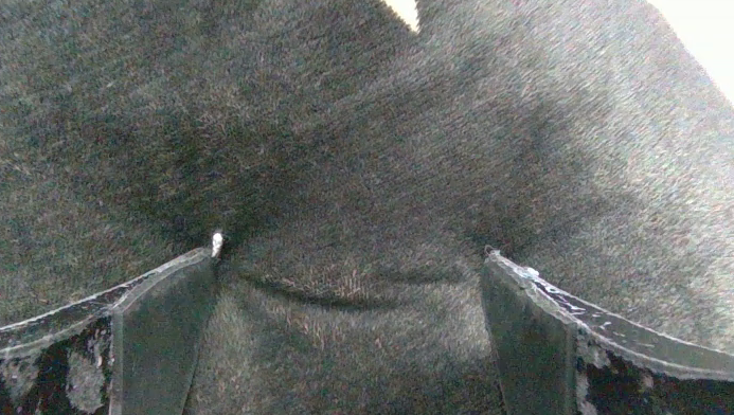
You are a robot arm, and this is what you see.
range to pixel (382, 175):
13.0cm
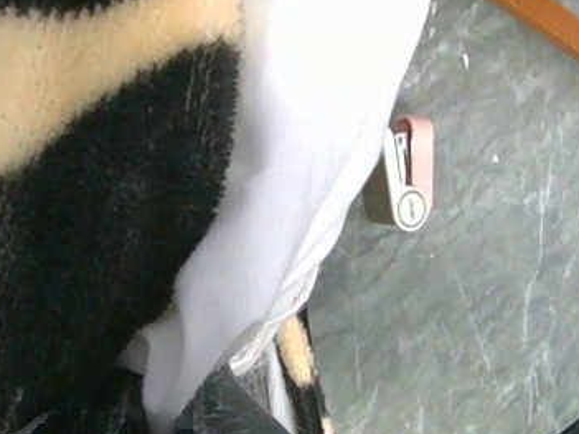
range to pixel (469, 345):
48.6cm
